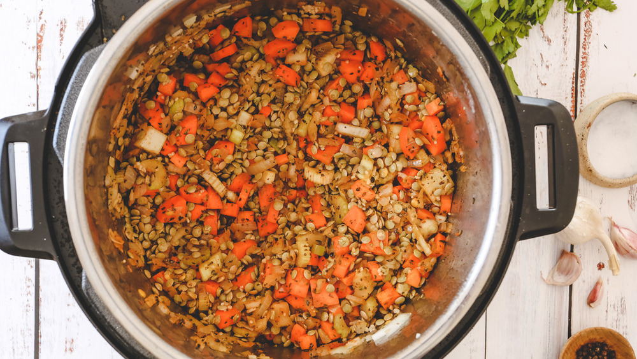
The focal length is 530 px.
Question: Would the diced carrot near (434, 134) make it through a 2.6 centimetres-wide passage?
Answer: yes

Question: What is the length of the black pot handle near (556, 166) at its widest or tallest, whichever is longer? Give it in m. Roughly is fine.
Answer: 0.07 metres end to end.

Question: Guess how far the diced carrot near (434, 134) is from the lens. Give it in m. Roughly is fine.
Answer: That's 0.34 metres.

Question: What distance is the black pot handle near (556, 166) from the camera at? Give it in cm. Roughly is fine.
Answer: 29 centimetres, roughly.

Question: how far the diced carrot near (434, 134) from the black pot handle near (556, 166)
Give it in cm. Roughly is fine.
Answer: Roughly 8 centimetres.

